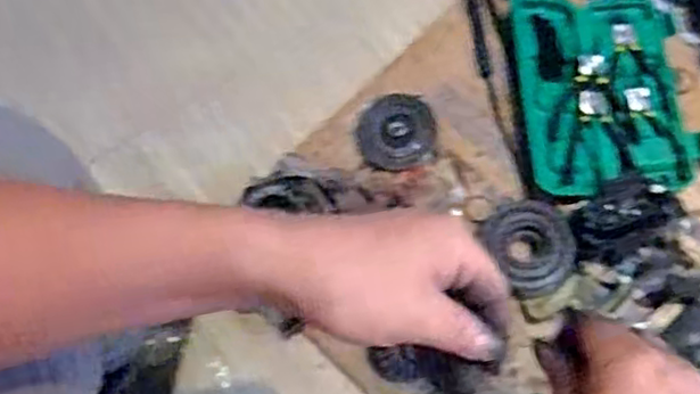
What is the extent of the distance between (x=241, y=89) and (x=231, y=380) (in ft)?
1.498

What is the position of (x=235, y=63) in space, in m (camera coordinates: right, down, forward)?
(-0.164, -0.197, 1.174)

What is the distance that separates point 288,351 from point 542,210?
1.102 ft

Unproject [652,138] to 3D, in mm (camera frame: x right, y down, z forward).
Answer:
(383, -75, 922)

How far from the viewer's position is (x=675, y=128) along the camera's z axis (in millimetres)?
929

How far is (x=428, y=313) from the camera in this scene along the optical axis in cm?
35.6

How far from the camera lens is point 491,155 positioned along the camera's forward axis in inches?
37.18

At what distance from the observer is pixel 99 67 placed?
48.59 inches

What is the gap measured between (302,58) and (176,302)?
791 millimetres

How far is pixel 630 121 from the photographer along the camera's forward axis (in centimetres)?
93.5

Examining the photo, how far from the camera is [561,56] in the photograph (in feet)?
3.236

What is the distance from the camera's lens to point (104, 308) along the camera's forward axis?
378mm

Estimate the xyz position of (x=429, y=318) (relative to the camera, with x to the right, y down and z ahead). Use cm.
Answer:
(3.8, 5.7, 35.6)

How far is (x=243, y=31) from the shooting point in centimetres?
118.1

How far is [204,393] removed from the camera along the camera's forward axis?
0.884 m
